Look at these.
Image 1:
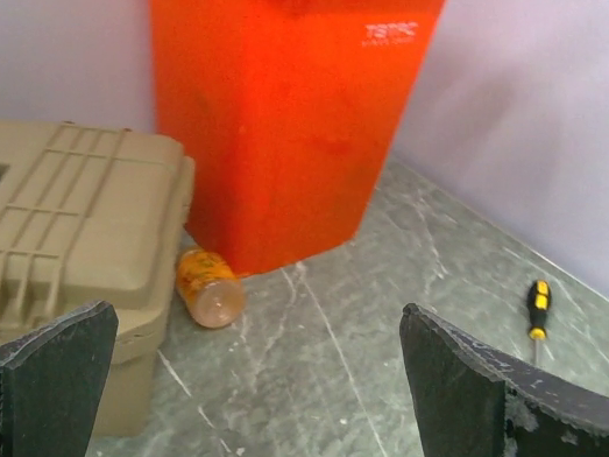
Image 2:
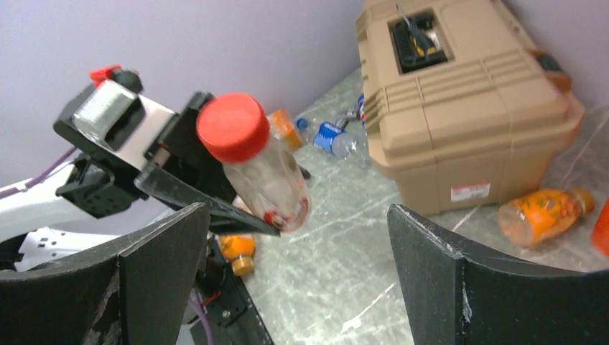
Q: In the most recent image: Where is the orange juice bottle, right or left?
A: Right
